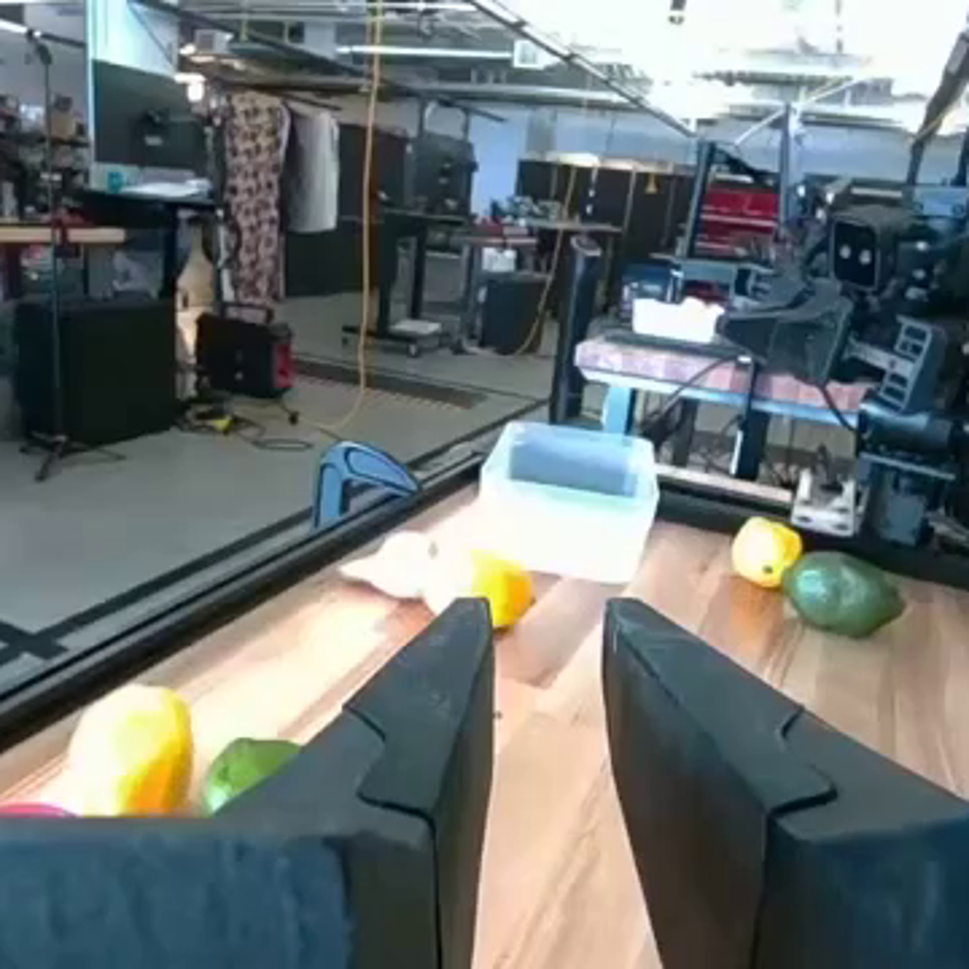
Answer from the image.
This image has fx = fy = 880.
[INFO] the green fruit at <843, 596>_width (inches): 1.9
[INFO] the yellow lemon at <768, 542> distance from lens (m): 0.631
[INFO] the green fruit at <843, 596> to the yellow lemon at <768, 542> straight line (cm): 7.8
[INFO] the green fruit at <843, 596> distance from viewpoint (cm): 56.5
